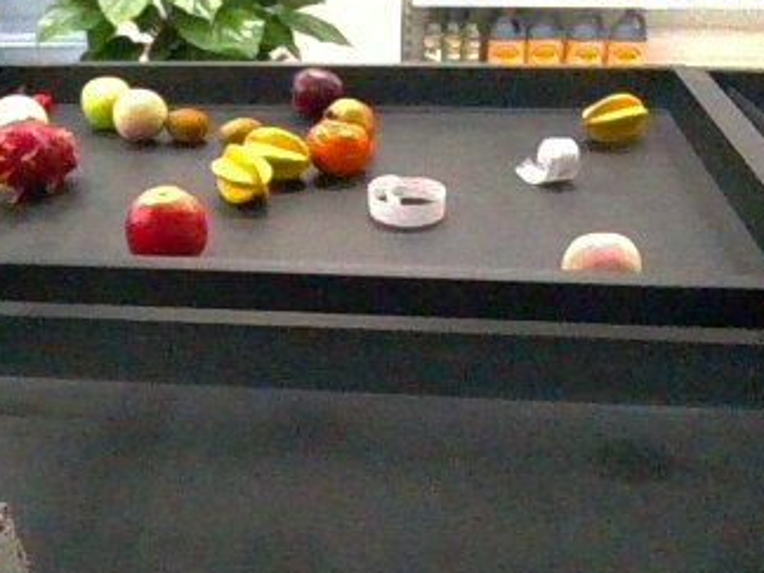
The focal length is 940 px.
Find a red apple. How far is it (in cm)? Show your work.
Position in the image: (163, 222)
Opposite edges: (126, 220), (206, 220)
Size in pixels = 206 − 126 = 80 px
Real size ≈ 9.1 cm
Distance from the camera = focal length × real size ÷ size in pixels = 940 × 9.1 ÷ 80 = 106.9 cm
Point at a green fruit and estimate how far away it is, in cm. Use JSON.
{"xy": [107, 88], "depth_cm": 147.9}
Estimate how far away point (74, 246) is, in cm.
113.9
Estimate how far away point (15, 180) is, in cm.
123.6
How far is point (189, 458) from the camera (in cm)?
78.9
